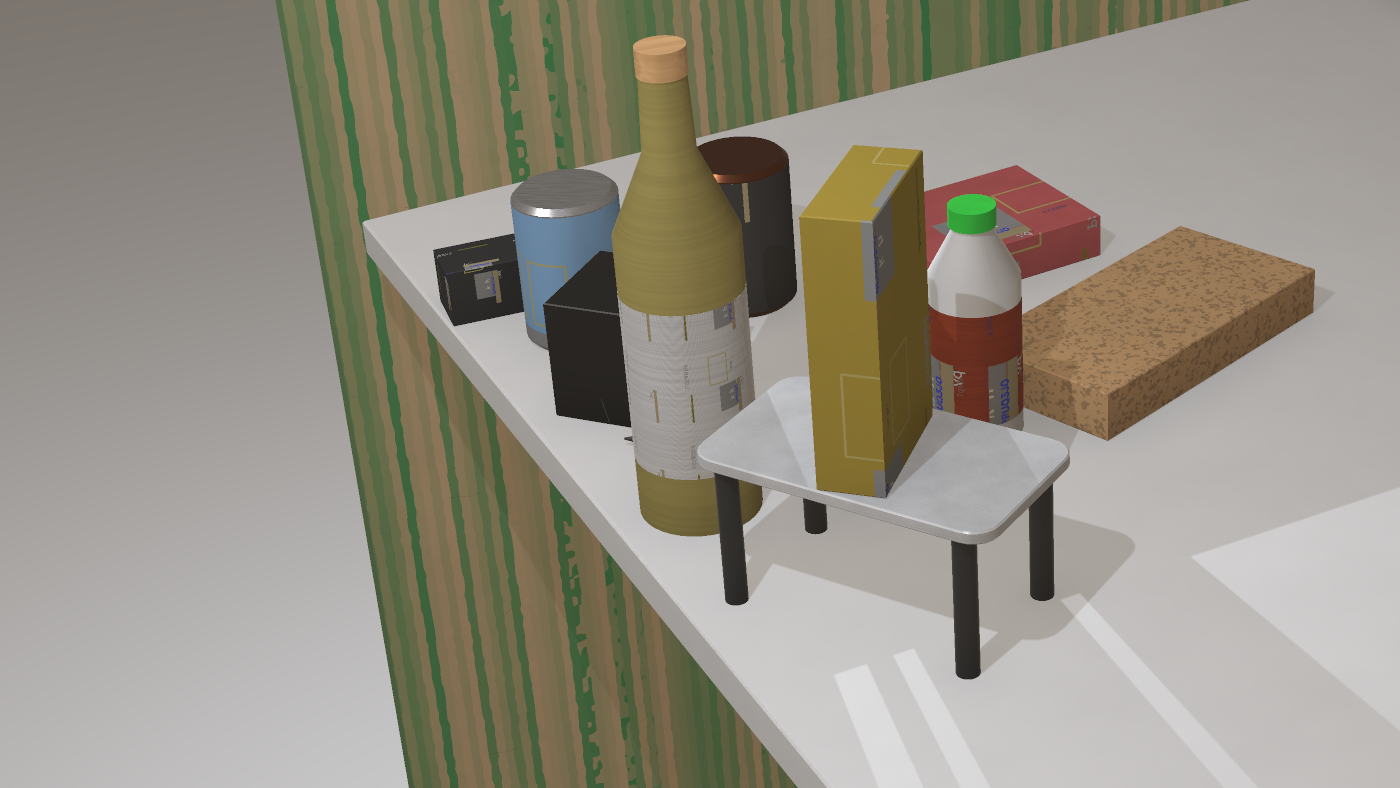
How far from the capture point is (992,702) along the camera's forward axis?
52.51 inches

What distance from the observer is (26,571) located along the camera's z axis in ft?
10.613

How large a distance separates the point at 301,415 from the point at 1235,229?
6.524ft

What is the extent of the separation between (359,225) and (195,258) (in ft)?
6.707

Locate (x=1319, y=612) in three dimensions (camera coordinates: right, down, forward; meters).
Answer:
(0.344, 0.121, 1.383)

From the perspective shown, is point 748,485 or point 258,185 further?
point 258,185

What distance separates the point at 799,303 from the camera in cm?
176.1

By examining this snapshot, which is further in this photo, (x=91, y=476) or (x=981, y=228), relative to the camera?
(x=91, y=476)

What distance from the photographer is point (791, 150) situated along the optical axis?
78.62 inches

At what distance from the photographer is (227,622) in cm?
309.3

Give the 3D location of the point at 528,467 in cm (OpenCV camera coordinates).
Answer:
(-15.4, 6.6, 223.6)

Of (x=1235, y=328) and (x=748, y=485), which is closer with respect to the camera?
(x=748, y=485)

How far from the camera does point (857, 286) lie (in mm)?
1278

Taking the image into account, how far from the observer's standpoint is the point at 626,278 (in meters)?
1.434

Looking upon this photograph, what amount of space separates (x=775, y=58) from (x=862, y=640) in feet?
2.892

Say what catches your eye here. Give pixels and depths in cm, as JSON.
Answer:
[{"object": "bottle", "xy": [976, 318], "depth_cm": 152.2}]

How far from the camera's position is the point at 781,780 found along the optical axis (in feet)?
8.268

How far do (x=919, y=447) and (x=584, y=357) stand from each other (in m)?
0.308
